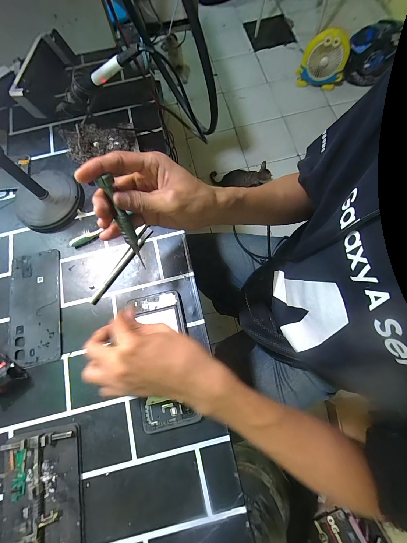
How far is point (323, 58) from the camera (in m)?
1.327
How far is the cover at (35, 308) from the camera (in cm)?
33.6
